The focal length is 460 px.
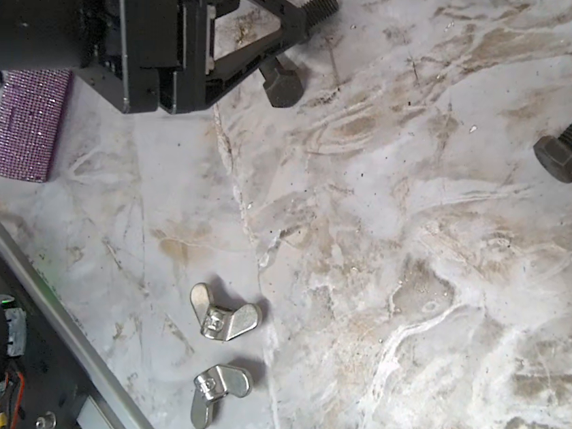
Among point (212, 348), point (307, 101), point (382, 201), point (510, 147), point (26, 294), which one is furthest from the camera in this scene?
point (26, 294)

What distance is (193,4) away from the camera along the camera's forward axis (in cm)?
20.4

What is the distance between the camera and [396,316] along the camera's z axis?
0.244 metres

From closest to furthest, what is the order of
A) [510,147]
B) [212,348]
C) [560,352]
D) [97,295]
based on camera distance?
[560,352]
[510,147]
[212,348]
[97,295]

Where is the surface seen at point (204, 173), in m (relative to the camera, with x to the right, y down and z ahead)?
(-0.051, -0.027, 0.347)

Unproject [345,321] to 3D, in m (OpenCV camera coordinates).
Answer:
(0.035, 0.057, 0.264)

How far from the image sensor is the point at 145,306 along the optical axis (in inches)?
14.52

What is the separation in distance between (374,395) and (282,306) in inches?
3.02

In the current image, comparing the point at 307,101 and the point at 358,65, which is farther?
the point at 307,101

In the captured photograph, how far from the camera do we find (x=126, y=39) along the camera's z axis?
20.0 cm

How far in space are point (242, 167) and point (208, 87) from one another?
0.333 ft

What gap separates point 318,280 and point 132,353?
0.537 ft

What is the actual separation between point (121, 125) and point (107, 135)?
17 mm

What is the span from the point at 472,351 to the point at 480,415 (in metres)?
0.029

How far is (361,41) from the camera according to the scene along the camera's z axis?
27.7cm

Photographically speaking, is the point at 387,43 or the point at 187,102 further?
the point at 387,43

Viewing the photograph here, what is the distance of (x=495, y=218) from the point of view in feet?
0.703

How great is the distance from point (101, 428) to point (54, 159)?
212mm

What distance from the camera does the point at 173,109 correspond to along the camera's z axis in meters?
0.222

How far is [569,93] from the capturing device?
0.197 meters

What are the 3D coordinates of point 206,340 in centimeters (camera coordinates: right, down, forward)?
(-4.7, 7.7, 32.8)

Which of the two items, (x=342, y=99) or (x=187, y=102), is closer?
(x=187, y=102)

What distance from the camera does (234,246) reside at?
12.69 inches
